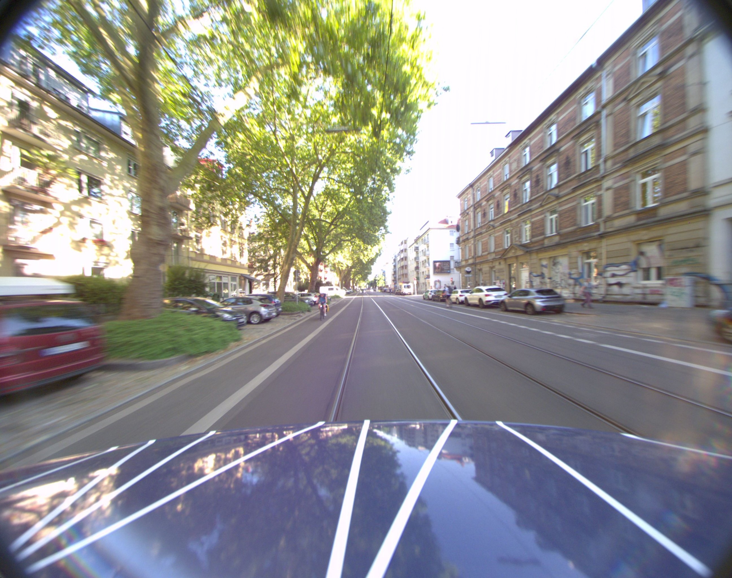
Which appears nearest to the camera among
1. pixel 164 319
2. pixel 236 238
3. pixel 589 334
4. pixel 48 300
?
pixel 48 300

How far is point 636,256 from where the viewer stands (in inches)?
559

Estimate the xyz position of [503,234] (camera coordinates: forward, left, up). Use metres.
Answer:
(27.49, -14.51, 6.18)

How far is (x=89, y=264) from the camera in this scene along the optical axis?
16.1 m

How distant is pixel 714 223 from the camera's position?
1095 cm

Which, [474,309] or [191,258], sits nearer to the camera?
[474,309]

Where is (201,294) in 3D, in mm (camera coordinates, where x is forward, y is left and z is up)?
(21137, 13622, -197)

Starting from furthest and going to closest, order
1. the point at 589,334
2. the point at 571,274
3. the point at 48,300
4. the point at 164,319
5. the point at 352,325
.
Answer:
1. the point at 571,274
2. the point at 352,325
3. the point at 589,334
4. the point at 164,319
5. the point at 48,300

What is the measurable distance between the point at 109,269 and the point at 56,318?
58.0 feet

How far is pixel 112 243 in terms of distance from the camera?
17.4 metres

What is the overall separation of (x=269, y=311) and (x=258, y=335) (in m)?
3.01

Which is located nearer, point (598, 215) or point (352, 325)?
point (352, 325)

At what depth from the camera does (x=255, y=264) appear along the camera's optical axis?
152 ft

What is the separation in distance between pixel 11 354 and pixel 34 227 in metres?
14.6

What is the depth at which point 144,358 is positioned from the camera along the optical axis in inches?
235

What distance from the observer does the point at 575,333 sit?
9.07m

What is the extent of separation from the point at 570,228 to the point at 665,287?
7.54 m

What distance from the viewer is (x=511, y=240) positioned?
85.4 feet

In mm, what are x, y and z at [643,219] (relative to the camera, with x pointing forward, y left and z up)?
(13676, -14693, 3850)

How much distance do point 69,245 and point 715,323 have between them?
90.6 ft

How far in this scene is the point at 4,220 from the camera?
12164 mm

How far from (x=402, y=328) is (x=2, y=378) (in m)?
9.55

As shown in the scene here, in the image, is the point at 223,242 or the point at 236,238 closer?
the point at 223,242
